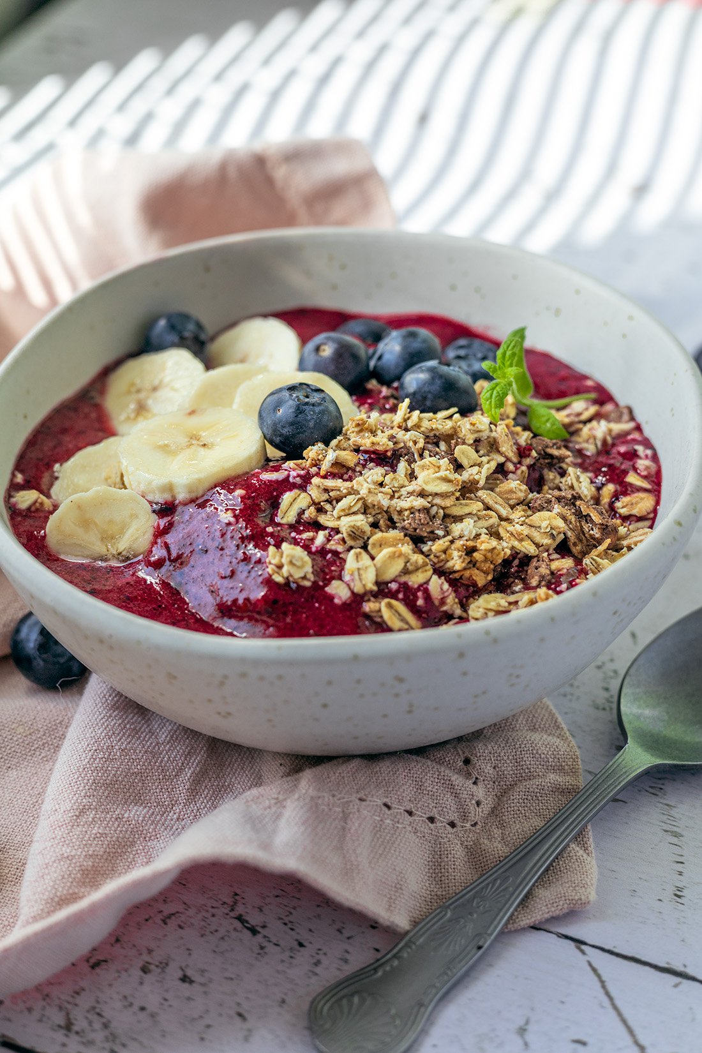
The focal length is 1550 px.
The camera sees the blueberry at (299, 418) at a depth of 12.8 inches.
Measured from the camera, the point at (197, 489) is 12.8 inches away.
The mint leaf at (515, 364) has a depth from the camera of 14.1 inches.
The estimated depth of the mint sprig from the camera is 14.2 inches.
